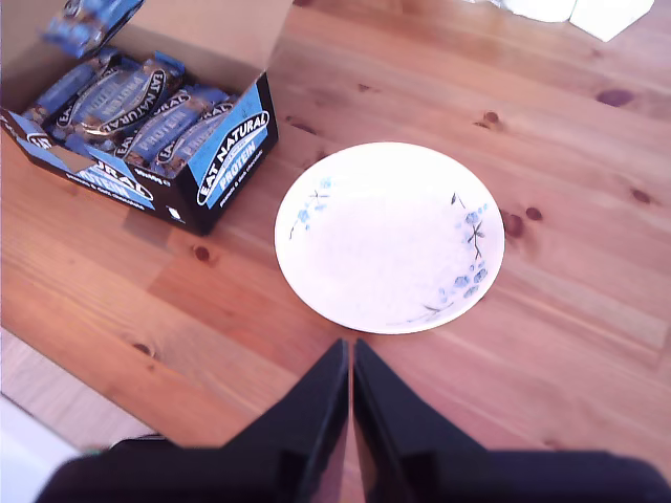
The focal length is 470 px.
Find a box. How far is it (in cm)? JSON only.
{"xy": [222, 39], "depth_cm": 44.5}
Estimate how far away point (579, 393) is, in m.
0.364
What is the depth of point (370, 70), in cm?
56.2
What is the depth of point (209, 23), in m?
0.449
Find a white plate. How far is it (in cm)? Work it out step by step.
Position in the image: (390, 231)
Endpoints: (275, 238), (503, 238)
Size in the image = 503 − 275 = 228 px
Physical size ≈ 19.1 cm
Distance from the camera = focal length × physical size / size in the image = 470 × 19.1 / 228 = 39.4 cm
